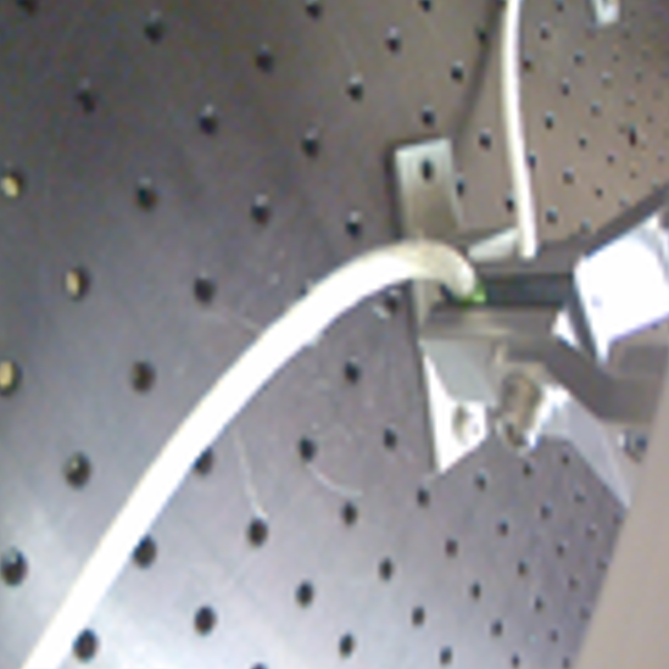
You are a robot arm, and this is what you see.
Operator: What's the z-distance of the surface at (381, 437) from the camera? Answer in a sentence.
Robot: The surface at (381, 437) has a depth from the camera of 19.2 cm.
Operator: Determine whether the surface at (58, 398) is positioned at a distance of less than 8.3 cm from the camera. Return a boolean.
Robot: false
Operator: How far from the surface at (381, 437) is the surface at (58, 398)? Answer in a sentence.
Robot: The direct distance between the surface at (58, 398) and the surface at (381, 437) works out to 10.4 cm.
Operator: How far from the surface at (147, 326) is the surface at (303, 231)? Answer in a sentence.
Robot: In the real scene, the surface at (303, 231) and the surface at (147, 326) are separated by 5.3 cm, point to point.
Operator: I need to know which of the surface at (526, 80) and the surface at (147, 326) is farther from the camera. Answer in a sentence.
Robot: Between the surface at (147, 326) and the surface at (526, 80), the one that lies farther from the camera is the surface at (526, 80).
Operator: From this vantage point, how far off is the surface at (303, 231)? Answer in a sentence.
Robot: Looking through the camera, the surface at (303, 231) is about 17.2 cm away.
